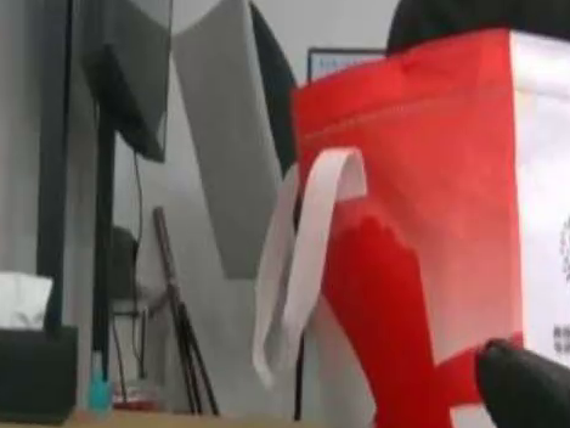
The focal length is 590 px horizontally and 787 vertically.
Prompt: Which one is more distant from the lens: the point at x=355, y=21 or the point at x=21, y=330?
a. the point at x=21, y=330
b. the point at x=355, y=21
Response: b. the point at x=355, y=21

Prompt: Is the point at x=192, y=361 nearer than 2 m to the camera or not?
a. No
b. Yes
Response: a. No

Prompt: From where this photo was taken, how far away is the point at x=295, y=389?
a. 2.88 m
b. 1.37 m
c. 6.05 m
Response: a. 2.88 m

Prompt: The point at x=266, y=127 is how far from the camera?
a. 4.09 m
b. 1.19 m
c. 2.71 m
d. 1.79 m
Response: d. 1.79 m

